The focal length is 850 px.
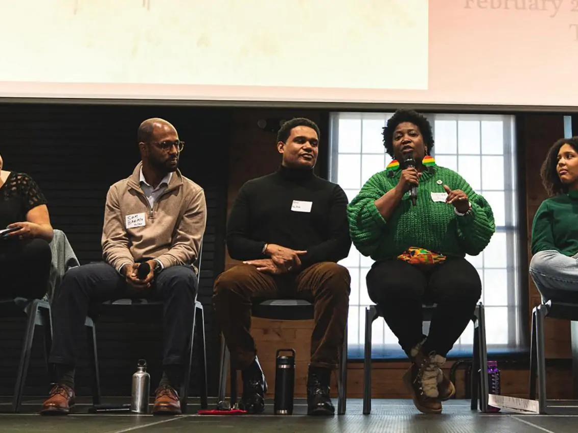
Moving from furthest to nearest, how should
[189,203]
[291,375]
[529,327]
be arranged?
[529,327] > [189,203] > [291,375]

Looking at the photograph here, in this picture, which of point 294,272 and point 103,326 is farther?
point 103,326

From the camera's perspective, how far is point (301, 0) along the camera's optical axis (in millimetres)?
3219

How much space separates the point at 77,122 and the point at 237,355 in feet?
9.06

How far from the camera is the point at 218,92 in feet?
10.5

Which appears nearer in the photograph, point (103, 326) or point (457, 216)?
point (457, 216)

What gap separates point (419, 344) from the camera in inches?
98.6

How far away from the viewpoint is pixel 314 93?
3144mm

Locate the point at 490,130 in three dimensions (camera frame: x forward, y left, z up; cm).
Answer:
(504, -122, 52)

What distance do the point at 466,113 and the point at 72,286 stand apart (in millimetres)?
1477

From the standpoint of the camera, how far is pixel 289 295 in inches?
101

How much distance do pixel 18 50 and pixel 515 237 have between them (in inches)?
112

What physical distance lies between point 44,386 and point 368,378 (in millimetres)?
2665

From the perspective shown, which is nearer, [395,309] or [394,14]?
[395,309]

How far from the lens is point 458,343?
4824mm

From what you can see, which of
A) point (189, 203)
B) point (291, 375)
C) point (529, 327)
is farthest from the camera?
point (529, 327)

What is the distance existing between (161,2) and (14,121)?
2.01 metres

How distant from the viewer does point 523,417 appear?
2070 mm

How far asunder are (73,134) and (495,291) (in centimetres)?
253

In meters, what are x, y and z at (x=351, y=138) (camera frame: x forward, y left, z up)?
(5.09, -0.38, 0.47)

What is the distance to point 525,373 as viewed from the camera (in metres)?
4.63

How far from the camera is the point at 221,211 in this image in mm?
4851

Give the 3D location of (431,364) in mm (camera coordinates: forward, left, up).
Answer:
(2446, -415, -433)
